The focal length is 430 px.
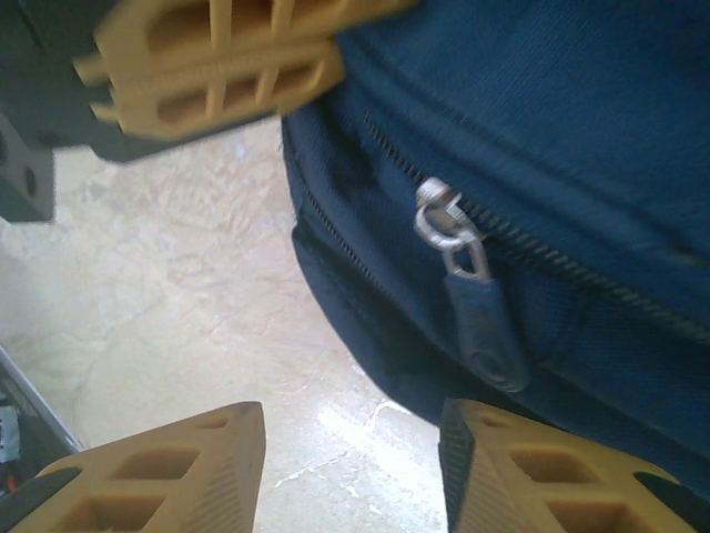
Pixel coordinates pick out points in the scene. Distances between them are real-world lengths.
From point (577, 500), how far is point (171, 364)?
0.242 metres

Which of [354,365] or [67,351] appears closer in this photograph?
[354,365]

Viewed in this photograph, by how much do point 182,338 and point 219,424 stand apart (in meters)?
0.191

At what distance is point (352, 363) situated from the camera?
0.205m

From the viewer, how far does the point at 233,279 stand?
0.244 m

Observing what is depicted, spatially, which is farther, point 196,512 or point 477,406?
point 477,406

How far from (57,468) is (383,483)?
152 mm

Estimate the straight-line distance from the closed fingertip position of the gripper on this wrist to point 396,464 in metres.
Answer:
0.109

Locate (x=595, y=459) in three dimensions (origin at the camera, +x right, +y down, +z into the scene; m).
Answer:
(0.037, 0.030, 0.067)

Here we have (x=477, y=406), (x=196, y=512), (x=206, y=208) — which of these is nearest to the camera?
(x=196, y=512)

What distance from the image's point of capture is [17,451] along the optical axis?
0.949 feet

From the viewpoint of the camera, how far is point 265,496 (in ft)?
0.702

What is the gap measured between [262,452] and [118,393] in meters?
0.223

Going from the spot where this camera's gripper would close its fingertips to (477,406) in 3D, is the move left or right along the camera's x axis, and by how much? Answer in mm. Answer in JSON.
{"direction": "right", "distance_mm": 23}

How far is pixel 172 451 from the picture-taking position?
7.1cm

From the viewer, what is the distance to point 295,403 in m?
0.214

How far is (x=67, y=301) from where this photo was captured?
1.012 feet

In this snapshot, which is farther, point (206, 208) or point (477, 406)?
point (206, 208)

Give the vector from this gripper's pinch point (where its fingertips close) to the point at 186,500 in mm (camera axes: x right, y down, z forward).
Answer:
(-24, -4, -37)

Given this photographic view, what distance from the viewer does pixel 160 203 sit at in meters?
0.281

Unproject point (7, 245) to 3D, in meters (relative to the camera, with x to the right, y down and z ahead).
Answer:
(-0.290, -0.016, 0.355)

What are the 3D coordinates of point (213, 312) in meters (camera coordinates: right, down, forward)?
(-0.082, 0.027, 0.247)

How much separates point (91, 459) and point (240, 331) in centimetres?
17.1

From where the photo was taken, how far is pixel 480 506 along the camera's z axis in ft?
0.228

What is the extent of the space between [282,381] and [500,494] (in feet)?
0.563

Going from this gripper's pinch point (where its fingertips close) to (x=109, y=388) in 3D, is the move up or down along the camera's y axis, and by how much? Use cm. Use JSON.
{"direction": "down", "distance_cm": 4.3}

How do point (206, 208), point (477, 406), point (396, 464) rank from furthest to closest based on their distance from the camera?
1. point (206, 208)
2. point (396, 464)
3. point (477, 406)
